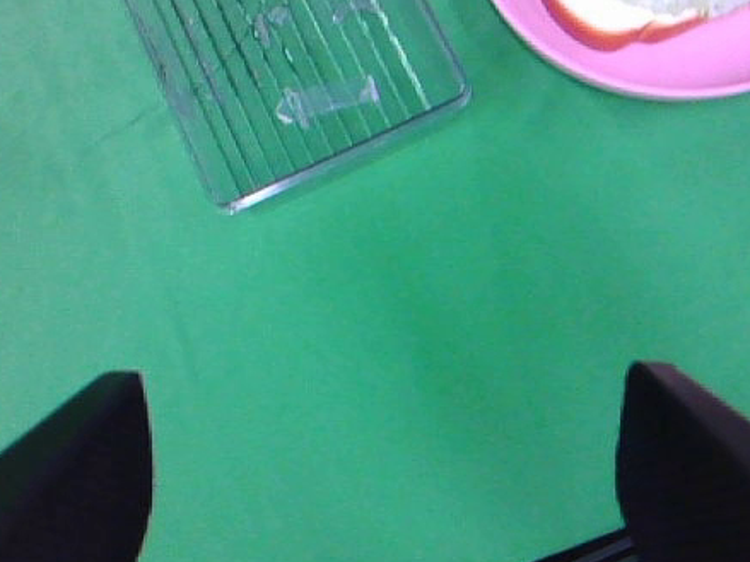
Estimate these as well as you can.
**How far is the plate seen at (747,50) beyond where the jaws currently end, along the gripper axis? No need to be exact. Say it as you would aloud.**
Three hundred twenty-one millimetres.

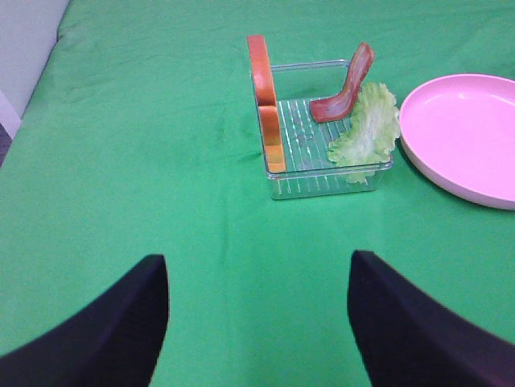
**How far is the lettuce beyond where the jaws currently end, along the gripper axis? No need to be exact. Say it as you would aloud.**
Three hundred thirty-two millimetres.

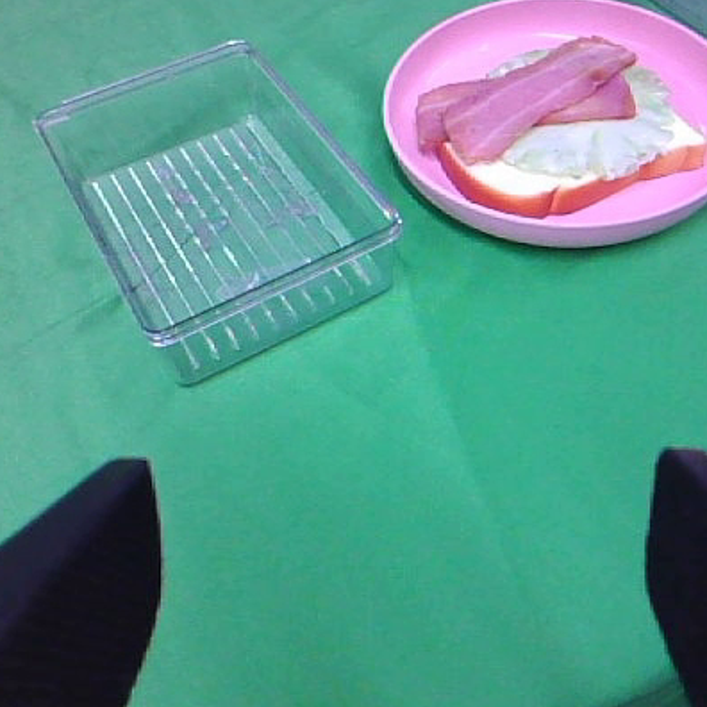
**How far is the green cloth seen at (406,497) beyond where the jaws currently end, along the gripper axis? No need to be exact. Say it as you would aloud.**
Two hundred twenty-seven millimetres.

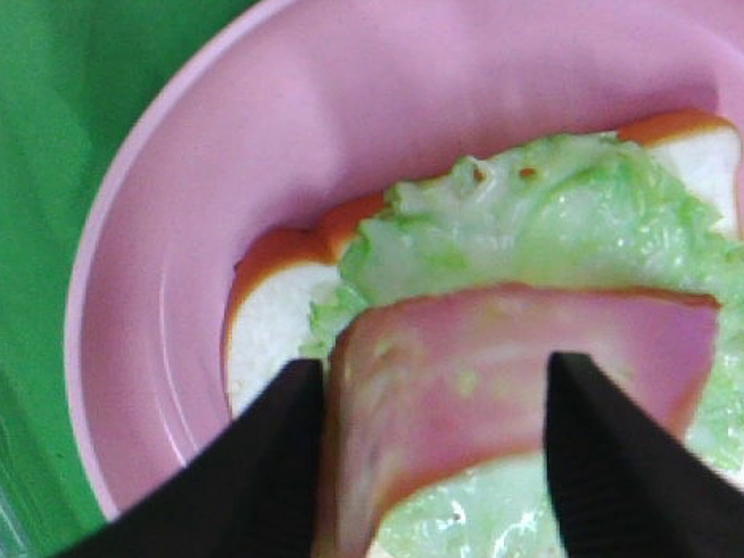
**How far is the plate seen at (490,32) beyond where the jaws currently end, along the gripper axis? No need to be exact. Say it as you would aloud.**
Seventy-nine millimetres.

